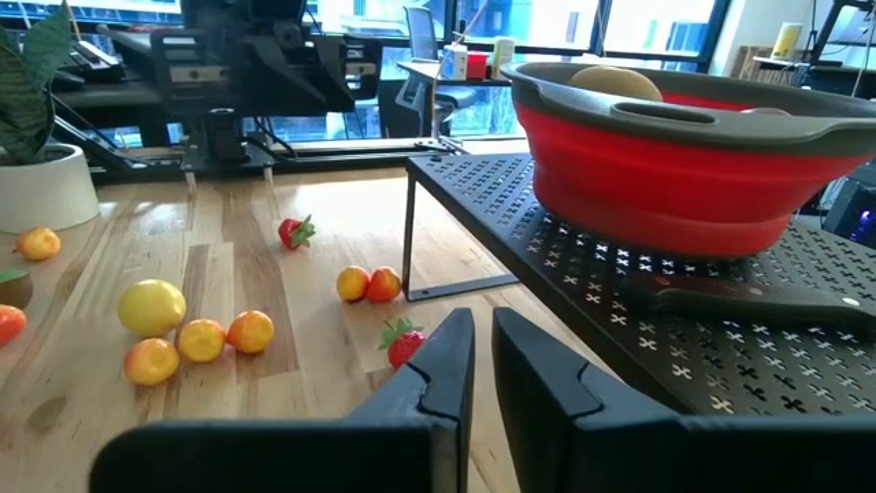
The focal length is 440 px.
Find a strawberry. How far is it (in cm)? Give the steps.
Position in the image: (296, 230)
Endpoints: (280, 236), (315, 230)
Apparent size = √((315 − 280)² + (236 − 230)²) = 36 px
True size ≈ 3.9 cm
Distance = focal length × true size ÷ apparent size = 440 × 3.9 ÷ 36 = 47.7 cm
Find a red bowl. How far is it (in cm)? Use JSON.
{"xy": [682, 178], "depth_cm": 18.3}
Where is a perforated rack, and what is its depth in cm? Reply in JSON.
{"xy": [731, 367], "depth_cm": 15.6}
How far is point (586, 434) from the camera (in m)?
0.054
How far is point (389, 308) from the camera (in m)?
0.404
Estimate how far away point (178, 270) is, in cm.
44.0
